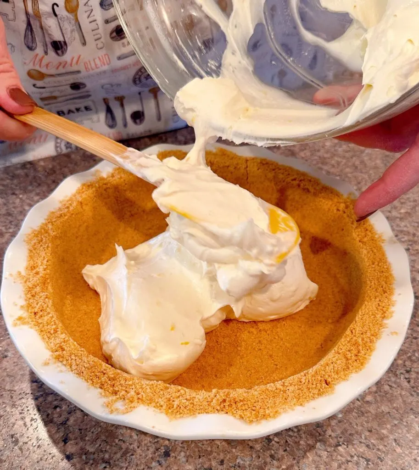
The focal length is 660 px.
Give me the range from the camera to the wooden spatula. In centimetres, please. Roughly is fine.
45
